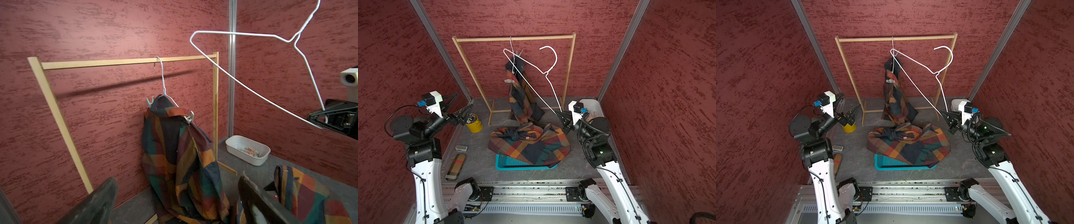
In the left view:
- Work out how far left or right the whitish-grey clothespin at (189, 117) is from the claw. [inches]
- 1.2 inches right
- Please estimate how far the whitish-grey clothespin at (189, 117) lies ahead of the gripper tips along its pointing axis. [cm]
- about 21.6 centimeters
